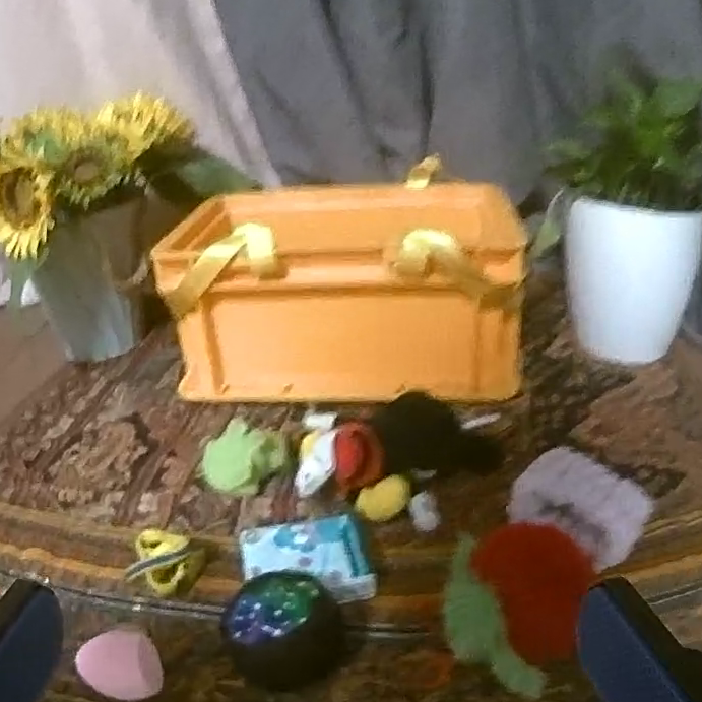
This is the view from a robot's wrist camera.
In the camera image, which way should you move to go from the green plush located at (x=243, y=459) toward the pink egg-shaped sponge, right or left?
Answer:
Left
If x increases rightward in the image, is the image x of the mouse plush located at (x=393, y=459) minus the image x of the white potted plant negative or positive?
Answer:
Negative
To keep a tool well away from the mouse plush located at (x=393, y=459), on which side of the white potted plant should it wait, right or left in the image?
Answer:
Right
A puck slides from the pink egg-shaped sponge horizontally toward the right border of the image. Will it go over the image's central vertical line?
Answer:
Yes
Measuring sideways from the sunflower pot located at (x=83, y=251), which edge of the frame, left or right, could a ruler reach in the shortest distance?
Answer:
Left
To bring the camera into contact with one of the white potted plant or the pink egg-shaped sponge, which needs more travel?
Answer:
The white potted plant
